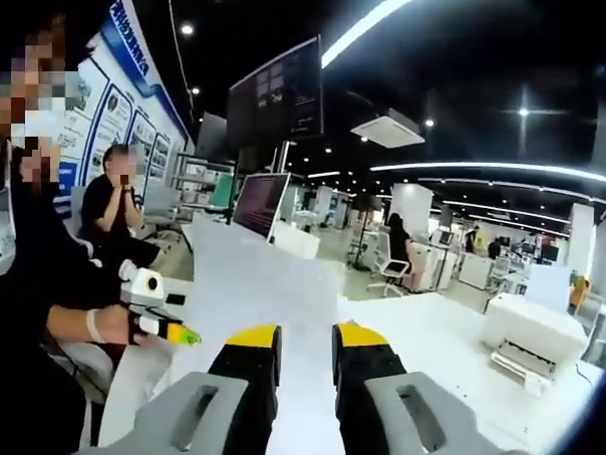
> Estimate the extra distance from the camera to the point at [334, 224] compared with the point at [439, 234].
~187 cm
> Estimate the extra distance from the camera to the point at [425, 257] compared with the point at [203, 154].
~166 cm
> Estimate the extra distance from the camera to the point at [373, 86] compared with the point at [380, 360].
~226 cm
> Looking at this photo, what's the depth of the point at [384, 291]?
~298 cm
> Say how far the point at [439, 234] is from the point at [334, 224].
~242 cm
> Give me the direct distance from the point at [380, 360] to the point at [425, 257].
~352 cm
